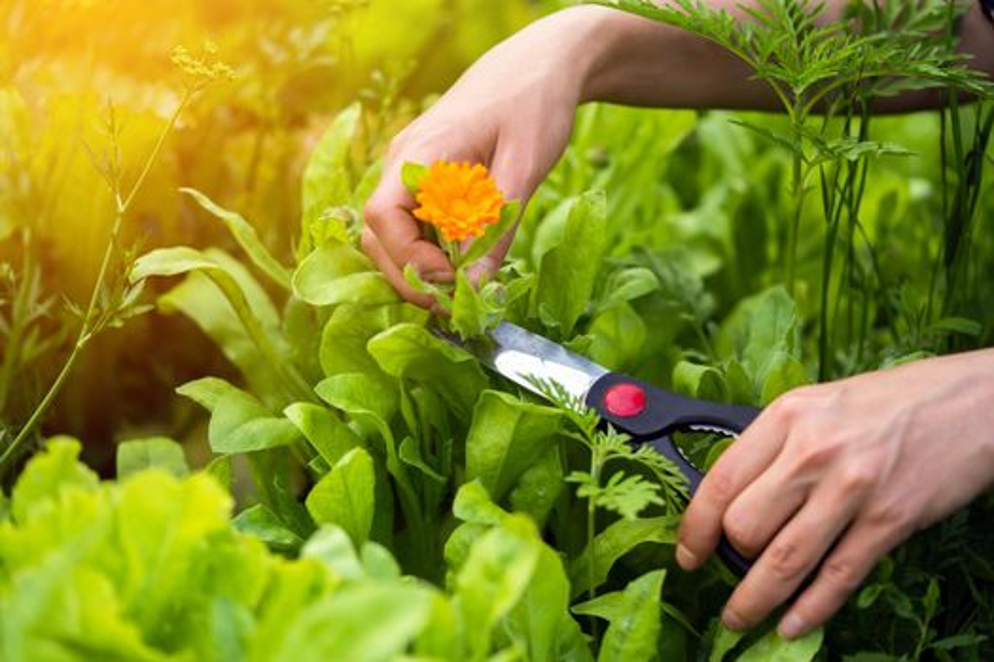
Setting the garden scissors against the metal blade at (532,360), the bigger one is the garden scissors.
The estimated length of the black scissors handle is 0.115 m.
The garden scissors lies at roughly 0.973 m from the camera.
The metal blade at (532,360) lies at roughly 1.004 m from the camera.
